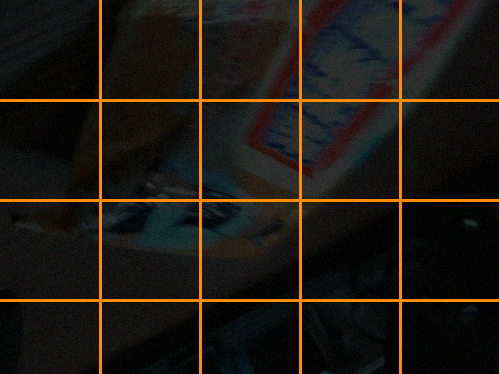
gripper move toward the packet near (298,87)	0.035m right; 0.035m up; 0.065m forward
